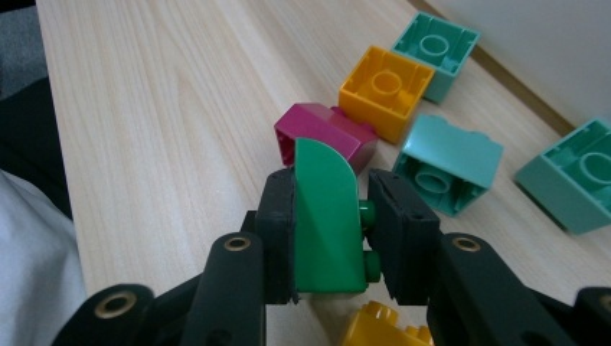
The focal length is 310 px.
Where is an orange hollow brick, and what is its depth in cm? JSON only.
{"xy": [386, 82], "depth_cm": 14.1}
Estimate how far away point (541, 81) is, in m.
0.138
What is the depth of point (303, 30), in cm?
18.5
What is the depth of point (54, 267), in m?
0.173
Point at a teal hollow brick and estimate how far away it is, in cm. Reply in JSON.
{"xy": [448, 159], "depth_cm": 10.8}
